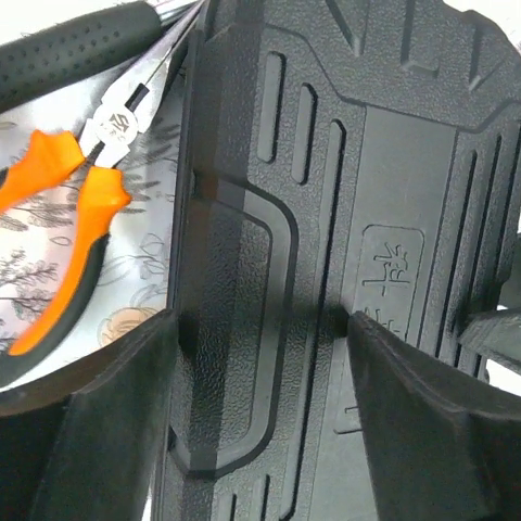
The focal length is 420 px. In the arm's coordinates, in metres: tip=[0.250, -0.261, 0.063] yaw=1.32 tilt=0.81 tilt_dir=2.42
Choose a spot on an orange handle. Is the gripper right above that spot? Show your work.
Orange handle: at (53, 156)
Going straight down, the gripper lands at: (261, 318)
Error right in the picture: about -0.062 m
Error up in the picture: about 0.056 m
Picture right, in the arm's axes = (cos(yaw), sin(yaw)) = (cos(1.32), sin(1.32)) = (0.248, 0.969)
Picture up, in the arm's axes = (-sin(yaw), cos(yaw)) = (-0.969, 0.248)
Move = error right * picture right + error up * picture up = -0.062 * (0.248, 0.969) + 0.056 * (-0.969, 0.248) = (-0.070, -0.046) m
New position = tip + move = (0.250, -0.261) + (-0.070, -0.046) = (0.180, -0.307) m
Distance to move = sqrt((-0.070)^2 + (-0.046)^2) = 0.084 m
Lined up (within 0.02 m)? 0.084 >= 0.02, so no
